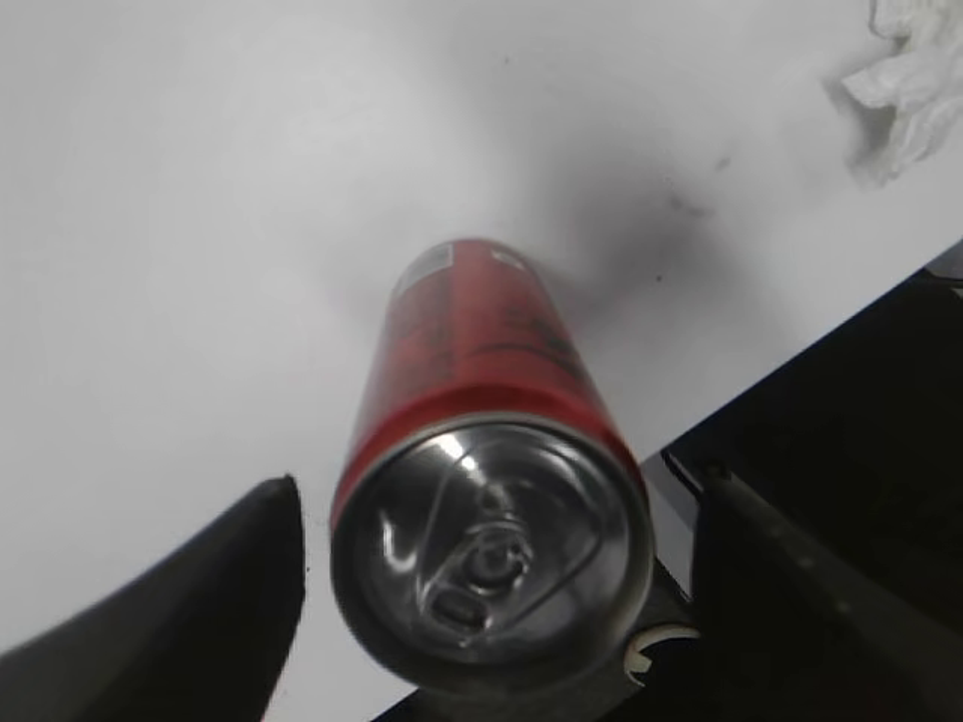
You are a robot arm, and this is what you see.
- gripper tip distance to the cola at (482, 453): 0.6 inches
